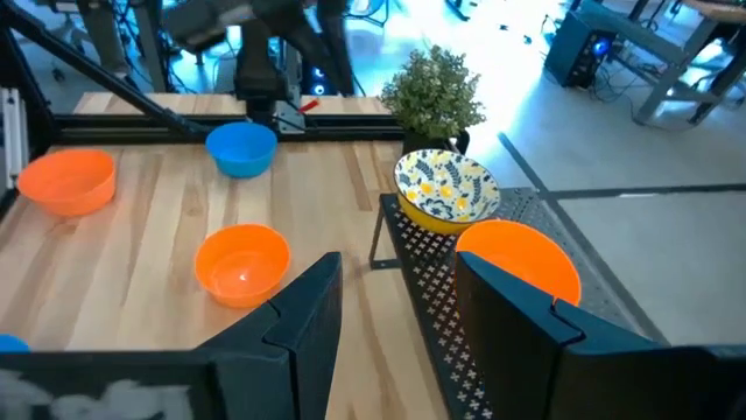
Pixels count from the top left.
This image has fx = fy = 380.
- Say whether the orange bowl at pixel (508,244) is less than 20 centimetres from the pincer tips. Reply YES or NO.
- NO.
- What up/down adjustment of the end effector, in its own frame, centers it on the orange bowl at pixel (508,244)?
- Down by 12.3 centimetres.
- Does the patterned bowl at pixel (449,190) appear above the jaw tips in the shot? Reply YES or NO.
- YES.
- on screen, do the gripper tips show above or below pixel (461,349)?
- Above.
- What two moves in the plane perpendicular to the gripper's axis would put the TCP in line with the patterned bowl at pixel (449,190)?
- Right by 8.5 centimetres / down by 8.9 centimetres.
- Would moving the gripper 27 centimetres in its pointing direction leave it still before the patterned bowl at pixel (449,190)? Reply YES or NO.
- YES.
